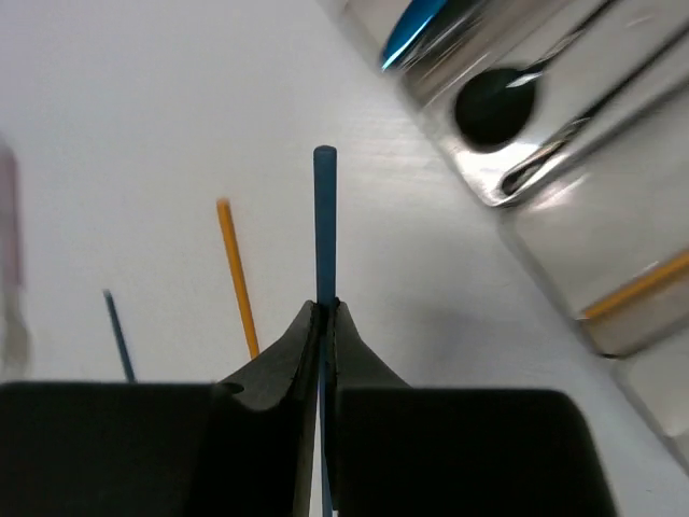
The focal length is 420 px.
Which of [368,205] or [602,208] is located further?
[368,205]

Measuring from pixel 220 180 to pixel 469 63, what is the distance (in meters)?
0.18

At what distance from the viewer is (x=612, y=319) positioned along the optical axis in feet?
0.76

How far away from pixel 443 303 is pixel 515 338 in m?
0.05

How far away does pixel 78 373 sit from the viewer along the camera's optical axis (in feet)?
1.21

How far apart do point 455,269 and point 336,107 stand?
12.8 cm

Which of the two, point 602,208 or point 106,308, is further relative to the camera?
point 106,308

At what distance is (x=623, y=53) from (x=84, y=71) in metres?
0.38

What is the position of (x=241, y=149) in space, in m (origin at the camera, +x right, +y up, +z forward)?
(-0.073, 0.081, 0.296)

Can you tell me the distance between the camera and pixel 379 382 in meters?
0.08

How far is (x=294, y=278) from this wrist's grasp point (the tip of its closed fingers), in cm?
14.6

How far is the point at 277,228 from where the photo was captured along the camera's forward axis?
29.4cm

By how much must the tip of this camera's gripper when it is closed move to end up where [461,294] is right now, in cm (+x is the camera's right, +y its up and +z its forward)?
(7.7, -0.1, 10.8)

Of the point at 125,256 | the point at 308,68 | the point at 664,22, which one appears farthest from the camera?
the point at 125,256

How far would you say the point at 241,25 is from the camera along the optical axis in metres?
0.29

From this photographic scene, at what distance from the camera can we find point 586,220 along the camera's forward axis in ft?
0.76

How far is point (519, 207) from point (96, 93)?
0.33 m

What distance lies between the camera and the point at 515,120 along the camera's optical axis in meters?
0.24

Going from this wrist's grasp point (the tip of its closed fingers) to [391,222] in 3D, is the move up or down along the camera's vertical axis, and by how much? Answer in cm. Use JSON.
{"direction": "up", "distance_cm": 4.3}

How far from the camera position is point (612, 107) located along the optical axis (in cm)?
22.2

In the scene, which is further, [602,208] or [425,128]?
[425,128]

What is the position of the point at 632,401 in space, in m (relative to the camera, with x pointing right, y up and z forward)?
(0.161, -0.076, 0.233)

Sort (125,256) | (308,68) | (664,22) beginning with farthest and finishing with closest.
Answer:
(125,256) → (308,68) → (664,22)

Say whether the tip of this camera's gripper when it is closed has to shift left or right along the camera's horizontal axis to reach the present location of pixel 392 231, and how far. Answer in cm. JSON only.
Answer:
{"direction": "right", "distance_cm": 3.6}

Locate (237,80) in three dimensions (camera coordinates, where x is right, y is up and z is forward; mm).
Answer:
(-75, 129, 292)

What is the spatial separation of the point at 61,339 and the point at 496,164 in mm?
385

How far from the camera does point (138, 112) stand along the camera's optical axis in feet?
1.06
